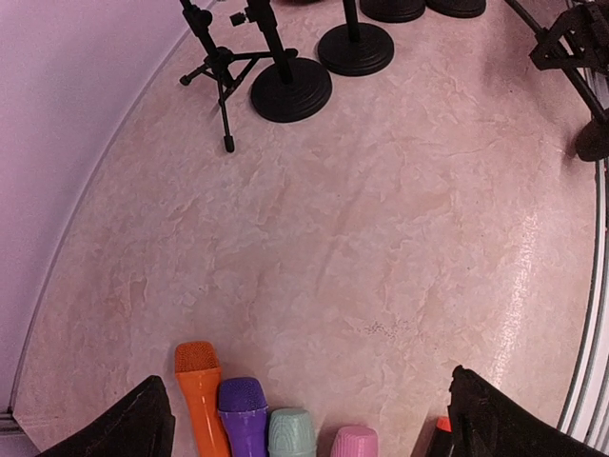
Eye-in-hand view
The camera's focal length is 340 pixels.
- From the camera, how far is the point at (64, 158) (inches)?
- 17.0 in
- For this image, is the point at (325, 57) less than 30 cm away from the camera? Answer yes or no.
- no
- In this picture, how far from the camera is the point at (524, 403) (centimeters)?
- 25.6 cm
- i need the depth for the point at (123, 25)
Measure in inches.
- 17.3 in
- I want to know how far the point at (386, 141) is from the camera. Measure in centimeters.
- 38.2 cm
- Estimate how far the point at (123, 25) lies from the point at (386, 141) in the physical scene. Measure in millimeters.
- 476 mm
